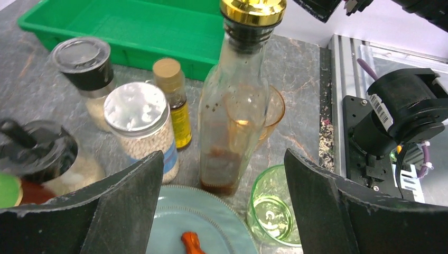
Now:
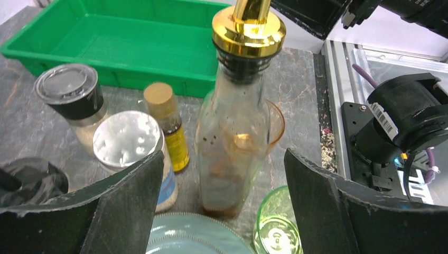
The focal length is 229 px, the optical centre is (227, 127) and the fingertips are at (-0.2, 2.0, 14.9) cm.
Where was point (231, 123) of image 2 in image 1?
[232, 92]
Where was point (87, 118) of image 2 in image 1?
[98, 90]
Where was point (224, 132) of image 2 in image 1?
[225, 101]
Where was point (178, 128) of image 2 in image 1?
[182, 105]
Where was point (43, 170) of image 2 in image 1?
[56, 132]
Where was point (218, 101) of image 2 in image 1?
[222, 70]
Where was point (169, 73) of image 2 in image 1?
[177, 55]
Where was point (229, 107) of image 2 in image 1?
[231, 76]
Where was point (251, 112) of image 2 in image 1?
[251, 82]
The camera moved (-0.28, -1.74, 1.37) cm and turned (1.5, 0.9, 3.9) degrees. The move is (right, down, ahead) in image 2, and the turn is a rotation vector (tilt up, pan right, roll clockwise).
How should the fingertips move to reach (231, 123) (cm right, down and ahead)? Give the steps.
Match in image 1: (232, 92)
Lens distortion: small
Corrected for the turn = (232, 92) rotated by (-1.5, -0.9, -3.9) degrees = (226, 98)
Disparity in y = 98 − 123 = -25 px
Pixels from centre = 98 − 127 = -29 px
Depth = (focal length × move down − pixels from centre × move ahead) / disparity = (229 × (-1.74) − (-29) × 1.37) / (-25) = (-398.46 − (-39.73)) / (-25) = -358.73 / (-25) = 14.3 cm
Right of the camera = (x − centre x) × depth / focal length = (231 − 227) × 14.3 / 229 = 0.2 cm
Down from the camera = (y − centre y) × depth / focal length = (123 − 127) × 14.3 / 229 = -0.2 cm
Offset = (right, down, depth) − fingertips = (0.2, -0.2, 14.3) − (-0.2, 2.0, 14.9) = (0.4, -2.2, -0.6) cm
Is that point where the fingertips would close? no
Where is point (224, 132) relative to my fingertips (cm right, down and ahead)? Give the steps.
Match in image 1: (225, 101)
Lens distortion: small
Corrected for the turn = (225, 101) rotated by (-1.5, -0.9, -3.9) degrees = (220, 107)
Disparity in y = 107 − 132 = -25 px
Pixels from centre = 107 − 127 = -20 px
Depth = (focal length × move down − pixels from centre × move ahead) / disparity = (229 × (-1.74) − (-20) × 1.37) / (-25) = (-398.46 − (-27.4)) / (-25) = -371.06 / (-25) = 14.8 cm
Right of the camera = (x − centre x) × depth / focal length = (224 − 227) × 14.8 / 229 = -0.2 cm
Down from the camera = (y − centre y) × depth / focal length = (132 − 127) × 14.8 / 229 = 0.3 cm
Offset = (right, down, depth) − fingertips = (-0.2, 0.3, 14.8) − (-0.2, 2.0, 14.9) = (0.0, -1.7, -0.1) cm
Is that point where the fingertips would close? maybe
